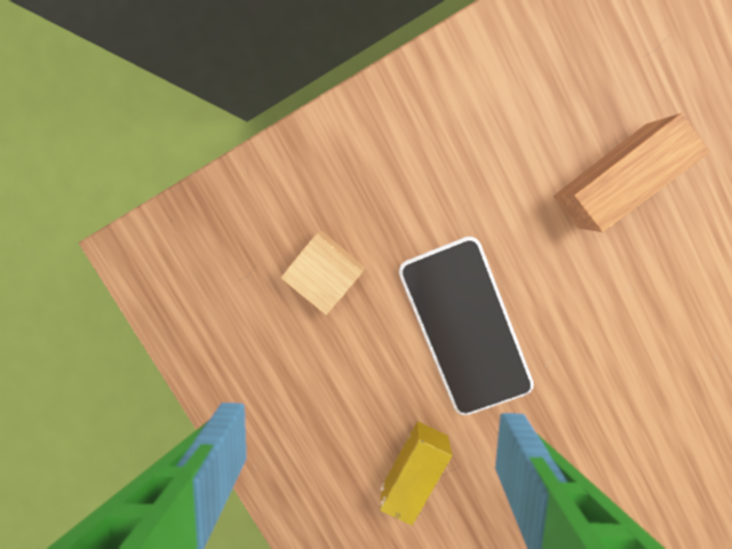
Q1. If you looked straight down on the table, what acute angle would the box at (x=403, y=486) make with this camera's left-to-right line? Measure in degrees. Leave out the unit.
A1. 65

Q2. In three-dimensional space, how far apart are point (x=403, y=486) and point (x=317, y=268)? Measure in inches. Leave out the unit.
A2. 7.6

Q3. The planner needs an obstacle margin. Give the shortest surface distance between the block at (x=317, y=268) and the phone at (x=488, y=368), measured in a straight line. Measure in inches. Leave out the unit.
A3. 1.1

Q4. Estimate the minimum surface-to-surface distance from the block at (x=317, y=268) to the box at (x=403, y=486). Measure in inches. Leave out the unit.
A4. 4.9

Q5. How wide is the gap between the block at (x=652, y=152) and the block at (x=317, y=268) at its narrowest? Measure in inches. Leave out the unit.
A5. 6.2

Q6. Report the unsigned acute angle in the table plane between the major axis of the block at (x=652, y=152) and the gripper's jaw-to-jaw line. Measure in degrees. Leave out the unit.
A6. 41

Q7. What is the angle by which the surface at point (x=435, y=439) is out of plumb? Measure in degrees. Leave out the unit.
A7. 0

